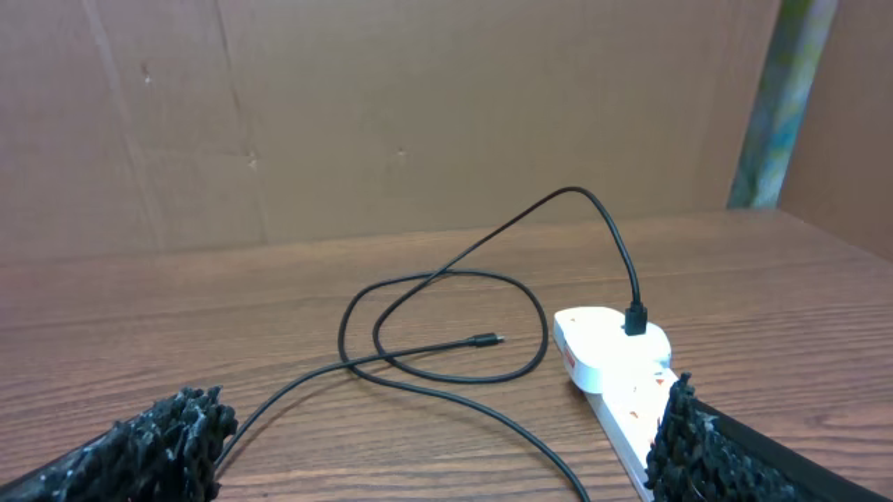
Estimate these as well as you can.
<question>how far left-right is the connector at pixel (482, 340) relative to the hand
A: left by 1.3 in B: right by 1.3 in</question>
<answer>B</answer>
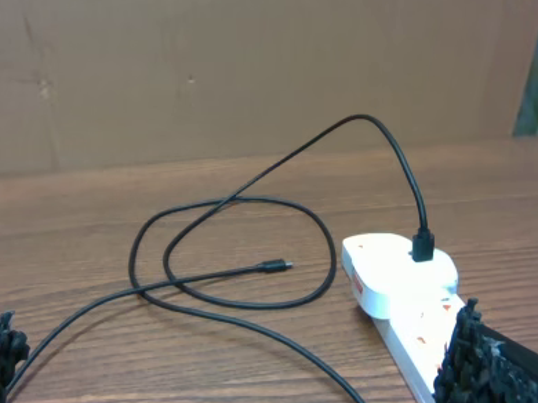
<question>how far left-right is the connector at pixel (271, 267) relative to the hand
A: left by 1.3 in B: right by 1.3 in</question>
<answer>B</answer>
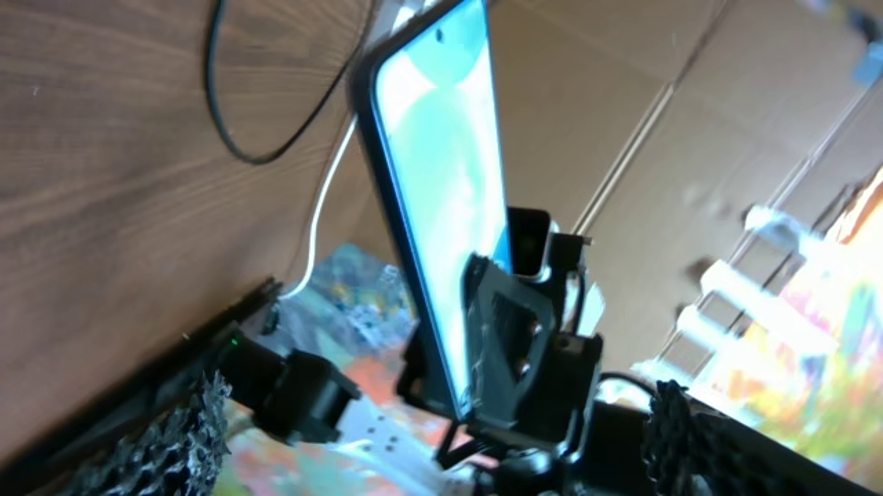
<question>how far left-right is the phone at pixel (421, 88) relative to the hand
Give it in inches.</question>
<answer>left by 0.2 in</answer>
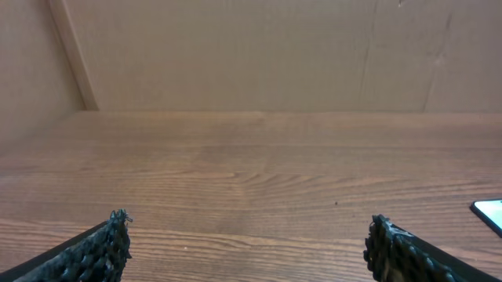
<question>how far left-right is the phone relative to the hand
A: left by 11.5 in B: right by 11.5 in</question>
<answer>B</answer>
